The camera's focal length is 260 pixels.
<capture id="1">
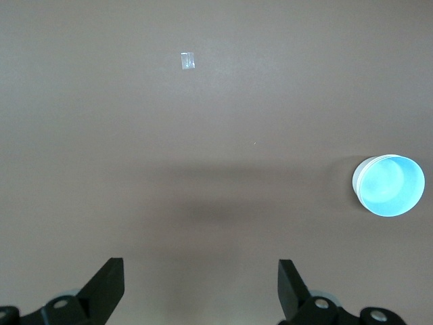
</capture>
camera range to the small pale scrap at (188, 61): 508 millimeters
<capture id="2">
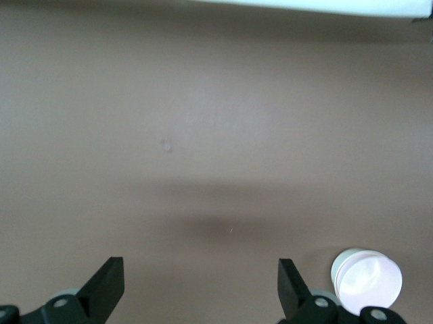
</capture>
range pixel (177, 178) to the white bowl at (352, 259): 370 millimeters
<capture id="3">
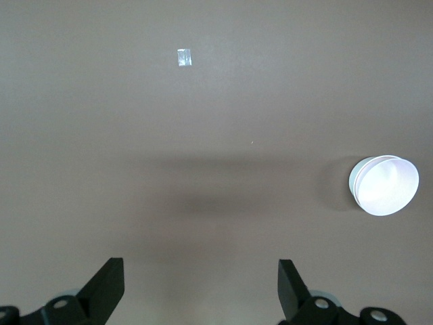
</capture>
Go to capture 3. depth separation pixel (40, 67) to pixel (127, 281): 113 millimeters
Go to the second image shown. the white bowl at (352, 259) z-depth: 493 millimeters
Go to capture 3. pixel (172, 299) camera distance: 625 millimeters
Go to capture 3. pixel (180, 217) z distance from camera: 574 millimeters
